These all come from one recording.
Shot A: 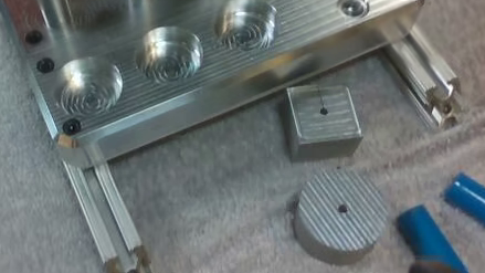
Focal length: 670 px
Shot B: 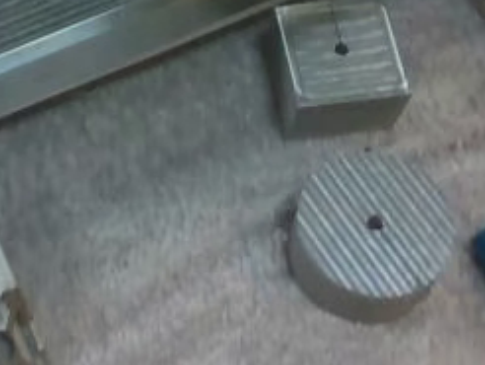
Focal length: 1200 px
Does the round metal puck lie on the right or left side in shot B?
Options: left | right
right

